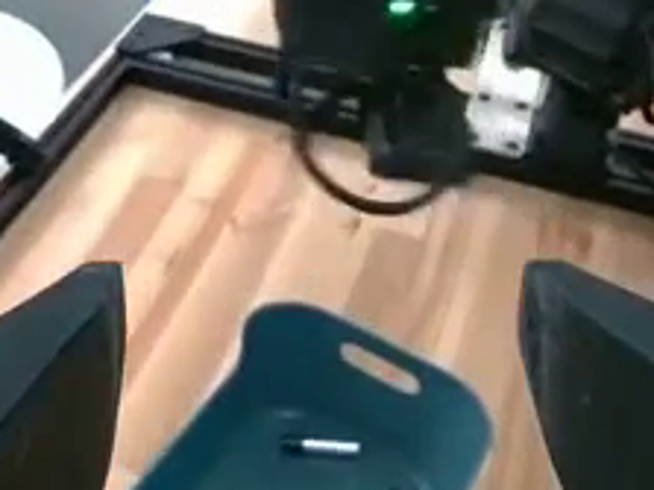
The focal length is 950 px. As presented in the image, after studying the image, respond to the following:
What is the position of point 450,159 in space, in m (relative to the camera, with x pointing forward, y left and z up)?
(0.492, -0.062, 0.044)

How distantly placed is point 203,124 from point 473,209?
22.7cm

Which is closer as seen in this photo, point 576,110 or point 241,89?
point 576,110

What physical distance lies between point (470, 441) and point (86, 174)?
363 millimetres

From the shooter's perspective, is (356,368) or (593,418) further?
(356,368)

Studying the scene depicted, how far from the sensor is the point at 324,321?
53.0cm

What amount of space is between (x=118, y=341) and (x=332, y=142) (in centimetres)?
67.3

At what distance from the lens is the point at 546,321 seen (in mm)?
103

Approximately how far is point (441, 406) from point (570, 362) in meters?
0.435

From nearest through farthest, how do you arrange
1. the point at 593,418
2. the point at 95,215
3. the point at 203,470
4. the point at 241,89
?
the point at 593,418, the point at 203,470, the point at 95,215, the point at 241,89

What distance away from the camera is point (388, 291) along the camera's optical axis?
657 millimetres

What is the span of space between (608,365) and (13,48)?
1.197 metres

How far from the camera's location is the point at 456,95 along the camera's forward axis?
508mm

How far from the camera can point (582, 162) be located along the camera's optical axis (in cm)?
73.2

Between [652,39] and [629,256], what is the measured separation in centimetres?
15.5

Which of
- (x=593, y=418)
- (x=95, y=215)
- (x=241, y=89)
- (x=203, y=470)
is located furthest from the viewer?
(x=241, y=89)

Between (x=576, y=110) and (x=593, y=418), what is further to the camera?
(x=576, y=110)

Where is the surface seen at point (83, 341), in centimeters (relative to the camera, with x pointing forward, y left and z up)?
(8.6, 2.2, -0.9)

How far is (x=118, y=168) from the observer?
0.727m

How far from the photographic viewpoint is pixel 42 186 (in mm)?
704

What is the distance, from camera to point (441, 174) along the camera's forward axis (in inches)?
19.54

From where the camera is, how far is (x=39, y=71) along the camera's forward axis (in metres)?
1.141

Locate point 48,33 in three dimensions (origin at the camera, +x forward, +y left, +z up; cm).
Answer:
(249.3, 76.0, 57.4)
